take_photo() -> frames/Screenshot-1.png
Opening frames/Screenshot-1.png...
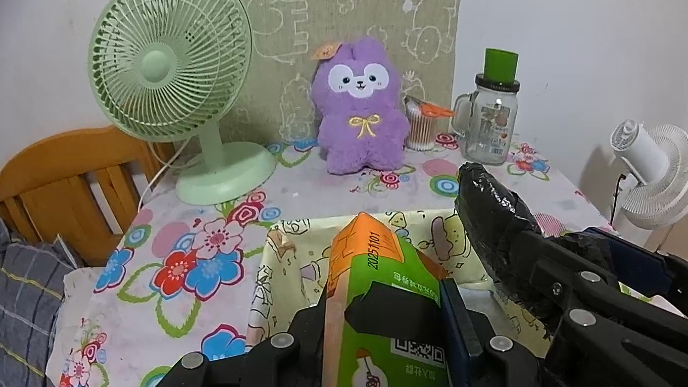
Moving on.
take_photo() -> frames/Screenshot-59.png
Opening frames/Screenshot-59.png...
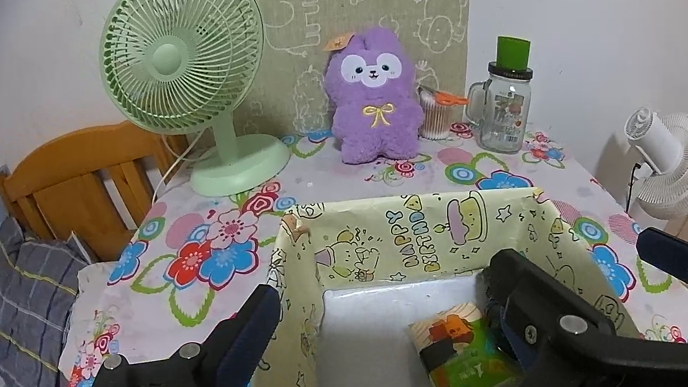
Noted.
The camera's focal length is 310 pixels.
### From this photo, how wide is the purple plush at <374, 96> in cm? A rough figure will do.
13 cm

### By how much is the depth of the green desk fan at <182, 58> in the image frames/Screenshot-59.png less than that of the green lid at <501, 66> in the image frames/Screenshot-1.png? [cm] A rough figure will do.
16 cm

